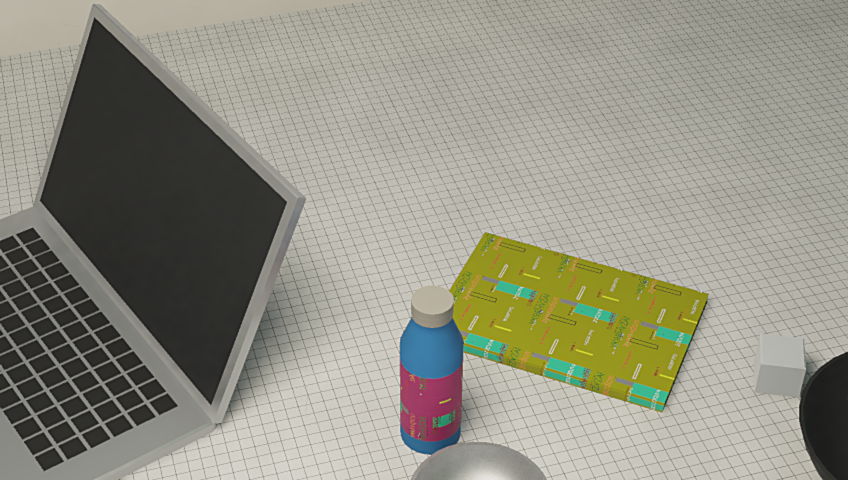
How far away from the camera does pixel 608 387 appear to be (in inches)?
44.23

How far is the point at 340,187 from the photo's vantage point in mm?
1328

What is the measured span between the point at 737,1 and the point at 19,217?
31.91 inches

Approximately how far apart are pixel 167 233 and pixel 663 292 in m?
0.41

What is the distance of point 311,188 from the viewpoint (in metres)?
1.33

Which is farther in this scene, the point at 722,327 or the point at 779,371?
the point at 722,327

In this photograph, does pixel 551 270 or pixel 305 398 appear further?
pixel 551 270

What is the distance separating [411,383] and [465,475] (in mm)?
82

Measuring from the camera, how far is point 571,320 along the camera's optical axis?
1.18 meters

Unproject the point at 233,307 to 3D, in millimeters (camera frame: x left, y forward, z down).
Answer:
(142, 1068, 50)

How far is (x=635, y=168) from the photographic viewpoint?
135.4 centimetres

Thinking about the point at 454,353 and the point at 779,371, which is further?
the point at 779,371

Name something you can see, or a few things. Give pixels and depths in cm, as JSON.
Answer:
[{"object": "bottle", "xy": [431, 373], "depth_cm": 102.4}, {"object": "laptop", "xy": [132, 270], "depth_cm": 116.8}]

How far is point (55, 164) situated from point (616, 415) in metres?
0.53

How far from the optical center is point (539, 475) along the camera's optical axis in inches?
40.73

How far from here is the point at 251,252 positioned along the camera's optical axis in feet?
3.45

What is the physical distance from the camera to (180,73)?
4.825 feet

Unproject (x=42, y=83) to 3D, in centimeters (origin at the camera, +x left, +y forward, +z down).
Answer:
(38.8, 145.5, -15.9)
